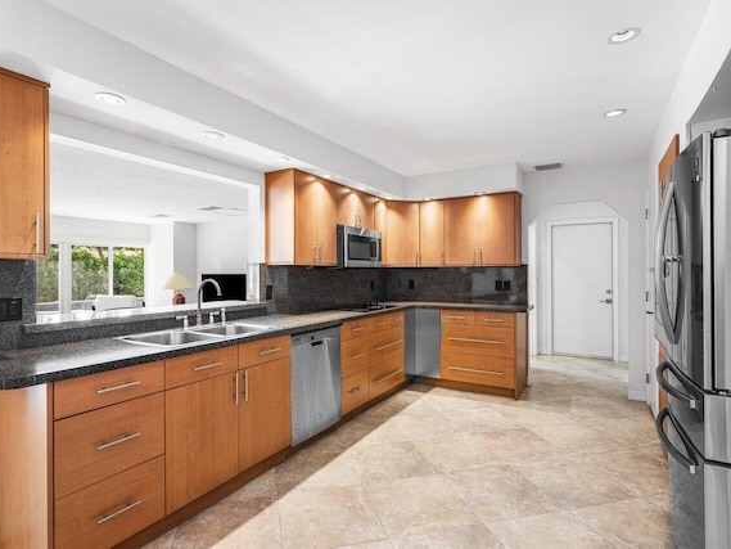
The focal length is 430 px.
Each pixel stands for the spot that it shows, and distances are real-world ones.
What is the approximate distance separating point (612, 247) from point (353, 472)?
16.8 ft

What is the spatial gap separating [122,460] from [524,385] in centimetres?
397

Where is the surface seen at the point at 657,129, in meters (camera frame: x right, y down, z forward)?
(2.34, -1.17, 3.51)

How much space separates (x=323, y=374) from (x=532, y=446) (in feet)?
5.30

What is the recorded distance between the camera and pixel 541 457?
297 cm

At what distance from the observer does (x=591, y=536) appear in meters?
2.09

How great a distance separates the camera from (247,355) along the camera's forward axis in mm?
2523

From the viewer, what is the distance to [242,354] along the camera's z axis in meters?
2.49

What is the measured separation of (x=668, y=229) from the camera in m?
1.80

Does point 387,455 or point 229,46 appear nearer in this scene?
point 229,46

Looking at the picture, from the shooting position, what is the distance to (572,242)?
6331 millimetres

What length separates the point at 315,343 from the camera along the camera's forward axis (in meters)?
3.17

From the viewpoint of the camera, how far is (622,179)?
447 centimetres

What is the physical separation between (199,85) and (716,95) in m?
2.59

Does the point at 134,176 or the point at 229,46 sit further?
the point at 134,176

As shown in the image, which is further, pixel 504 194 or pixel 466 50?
pixel 504 194

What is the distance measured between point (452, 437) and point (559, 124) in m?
2.59

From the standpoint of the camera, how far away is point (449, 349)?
4.58 meters

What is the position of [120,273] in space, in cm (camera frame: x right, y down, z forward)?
(-524, -3, 890)

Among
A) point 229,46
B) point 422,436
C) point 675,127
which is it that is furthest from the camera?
point 422,436

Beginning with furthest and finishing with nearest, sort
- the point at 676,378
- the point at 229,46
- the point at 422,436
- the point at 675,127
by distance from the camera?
the point at 422,436 > the point at 675,127 > the point at 229,46 > the point at 676,378

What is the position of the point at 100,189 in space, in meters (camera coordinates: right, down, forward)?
(-3.48, -1.11, 5.47)

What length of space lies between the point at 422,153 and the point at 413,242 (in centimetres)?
123
